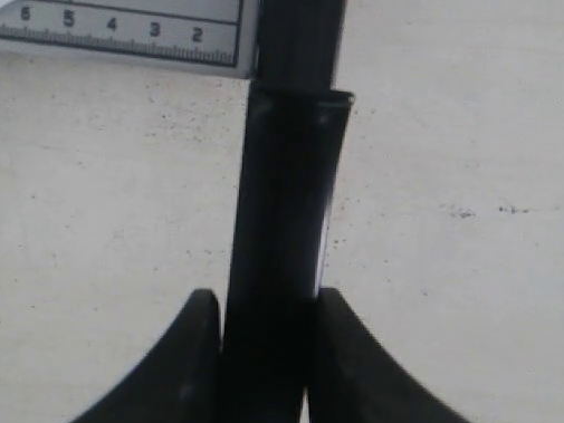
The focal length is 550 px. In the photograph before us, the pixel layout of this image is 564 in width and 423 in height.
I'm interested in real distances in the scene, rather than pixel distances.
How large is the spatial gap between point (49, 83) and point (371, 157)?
10.4cm

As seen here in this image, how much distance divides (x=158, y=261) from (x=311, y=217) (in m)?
0.10

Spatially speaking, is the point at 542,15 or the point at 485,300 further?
the point at 485,300

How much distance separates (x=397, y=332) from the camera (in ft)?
0.62

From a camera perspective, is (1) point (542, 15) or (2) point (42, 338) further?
(2) point (42, 338)

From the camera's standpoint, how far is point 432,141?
17.5cm

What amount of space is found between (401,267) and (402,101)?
5.4 centimetres

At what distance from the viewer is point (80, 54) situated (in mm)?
129

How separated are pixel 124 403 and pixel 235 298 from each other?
0.108ft

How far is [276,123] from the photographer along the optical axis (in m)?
0.10

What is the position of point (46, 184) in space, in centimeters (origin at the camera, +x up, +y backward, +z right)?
(0.9, -17.7, -7.6)

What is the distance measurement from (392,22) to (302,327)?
0.11 metres

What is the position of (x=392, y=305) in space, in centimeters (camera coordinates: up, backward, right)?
(-3.1, -18.7, 3.7)

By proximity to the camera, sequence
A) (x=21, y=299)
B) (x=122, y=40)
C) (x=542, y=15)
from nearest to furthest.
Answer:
(x=122, y=40), (x=542, y=15), (x=21, y=299)

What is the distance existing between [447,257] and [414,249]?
0.036 ft

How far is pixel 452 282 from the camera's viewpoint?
0.19 metres

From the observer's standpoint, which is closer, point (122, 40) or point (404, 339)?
point (122, 40)

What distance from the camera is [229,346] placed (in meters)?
0.09

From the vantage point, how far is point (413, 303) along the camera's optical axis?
0.19 m

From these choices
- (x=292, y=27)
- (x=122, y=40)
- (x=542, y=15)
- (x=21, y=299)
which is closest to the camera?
(x=292, y=27)

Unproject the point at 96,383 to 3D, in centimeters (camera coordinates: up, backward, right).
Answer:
(-5.9, -19.3, -6.4)

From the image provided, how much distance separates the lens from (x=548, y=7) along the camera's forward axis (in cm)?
16.5

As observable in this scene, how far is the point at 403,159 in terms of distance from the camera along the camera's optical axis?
0.577 feet
